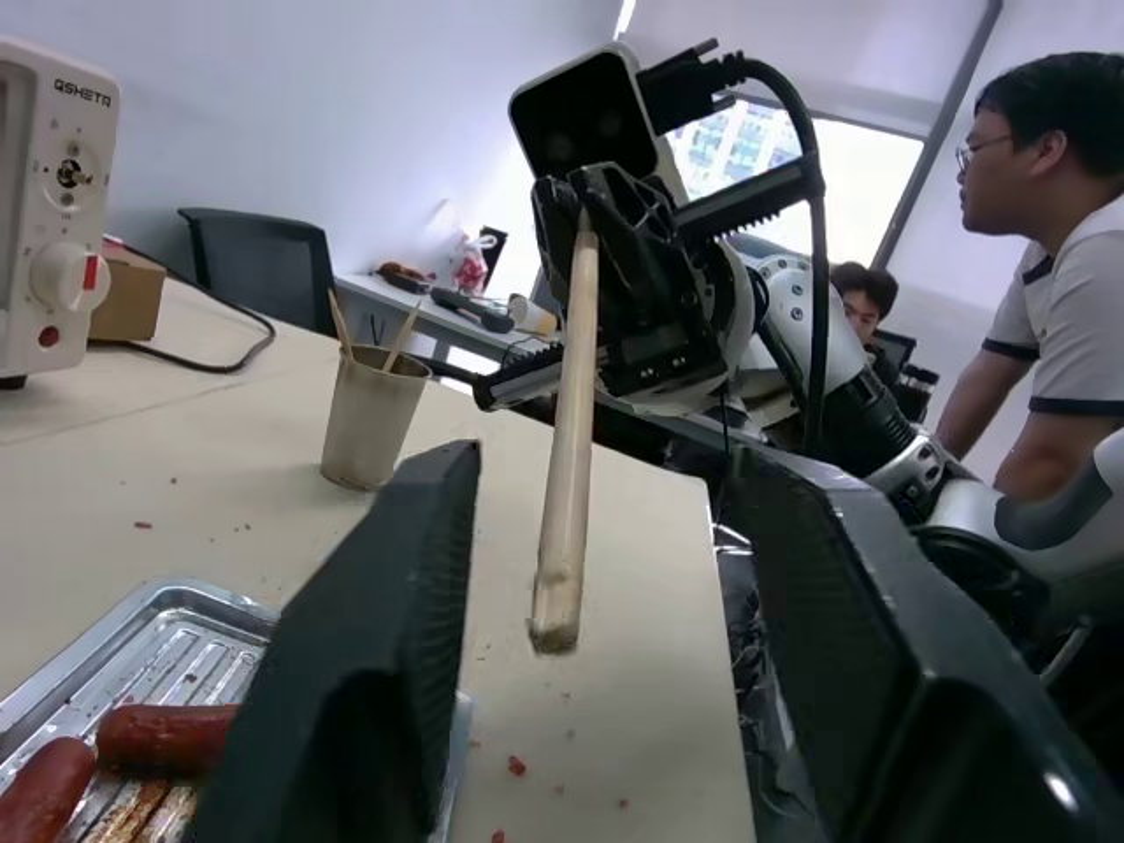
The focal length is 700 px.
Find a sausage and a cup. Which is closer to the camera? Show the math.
Sausage: at (150, 742), depth ≈ 21.2 cm
Cup: at (373, 403), depth ≈ 44.8 cm
Compare the depths: 21.2 < 44.8
Closer to the camera: sausage
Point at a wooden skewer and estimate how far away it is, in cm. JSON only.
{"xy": [555, 610], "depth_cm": 7.0}
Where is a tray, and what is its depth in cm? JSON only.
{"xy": [181, 641], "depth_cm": 26.7}
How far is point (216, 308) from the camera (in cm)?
76.4
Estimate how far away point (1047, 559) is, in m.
0.316
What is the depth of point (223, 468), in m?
0.427
